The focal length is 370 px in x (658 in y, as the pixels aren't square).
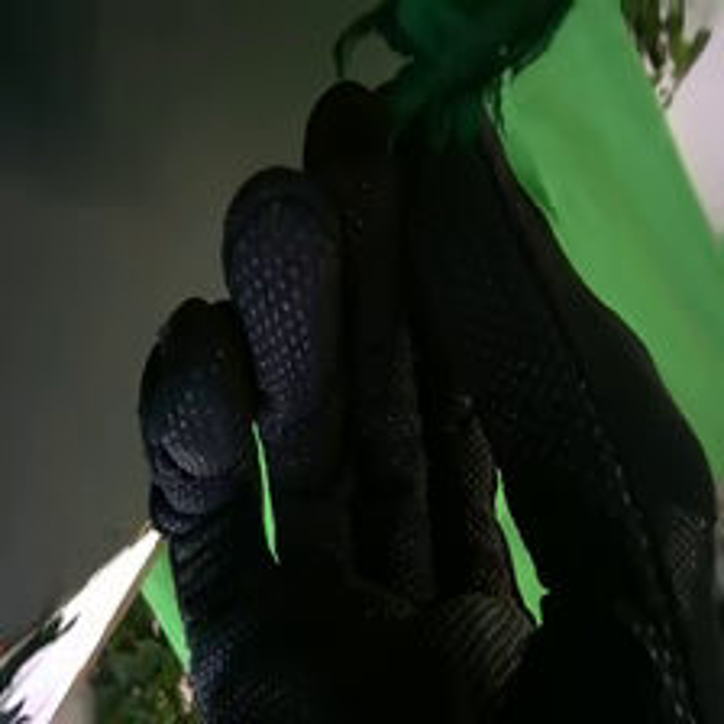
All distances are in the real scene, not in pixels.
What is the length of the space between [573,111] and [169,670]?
321.8 centimetres

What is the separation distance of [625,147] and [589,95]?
145 millimetres

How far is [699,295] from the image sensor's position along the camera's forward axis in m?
1.154

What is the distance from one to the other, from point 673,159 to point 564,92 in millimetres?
343

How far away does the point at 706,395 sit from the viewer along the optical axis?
1.193 metres

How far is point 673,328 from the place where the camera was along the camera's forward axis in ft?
3.898

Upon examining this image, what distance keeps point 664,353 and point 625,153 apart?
0.404 m

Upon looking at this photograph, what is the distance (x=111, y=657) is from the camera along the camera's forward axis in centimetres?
267.7

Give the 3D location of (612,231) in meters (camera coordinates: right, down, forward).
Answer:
(0.808, -0.236, 1.185)

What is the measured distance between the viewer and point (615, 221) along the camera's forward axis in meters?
1.179

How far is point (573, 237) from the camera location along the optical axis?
121.8cm

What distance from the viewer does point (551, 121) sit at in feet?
3.853

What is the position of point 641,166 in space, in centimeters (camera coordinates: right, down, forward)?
(86.3, -34.0, 113.0)

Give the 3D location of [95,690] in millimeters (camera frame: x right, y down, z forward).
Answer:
(-1971, 1358, 2641)

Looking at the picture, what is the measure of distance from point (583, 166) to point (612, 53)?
191mm

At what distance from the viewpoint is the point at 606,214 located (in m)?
1.184

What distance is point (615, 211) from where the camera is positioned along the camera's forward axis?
46.17 inches
